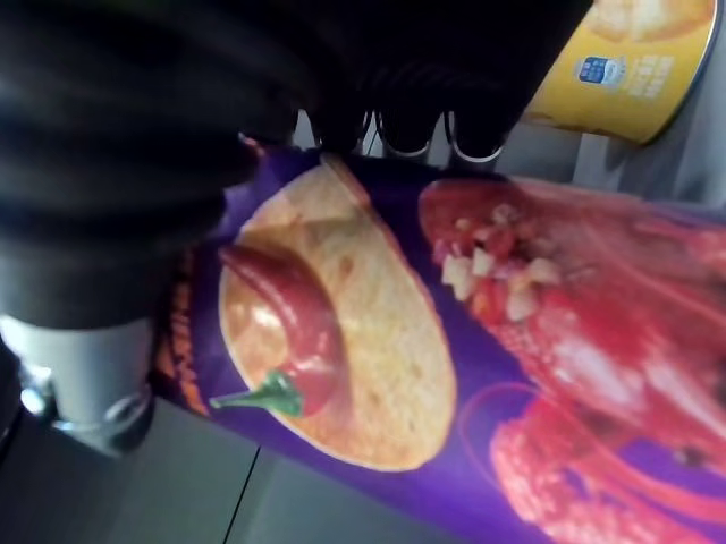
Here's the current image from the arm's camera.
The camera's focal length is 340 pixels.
<question>What distance is the purple chips pack located at (477, 339) from the camera at? Measure in mm. Digits only.</question>
<answer>60</answer>
<question>What's the depth of the surface at (114, 372) in this frame? Measure in mm. Digits only.</question>
<answer>70</answer>
<question>What's the distance from my viewpoint to the surface at (236, 329)? Measure in mm. Digits only.</question>
<answer>72</answer>
<question>How far back from the lens is the surface at (580, 17)? Measure in mm. Digits only.</question>
<answer>61</answer>
<question>Work out how far the surface at (394, 330) is from the camera's viewpoint. Measure in mm. Digits only.</question>
<answer>65</answer>
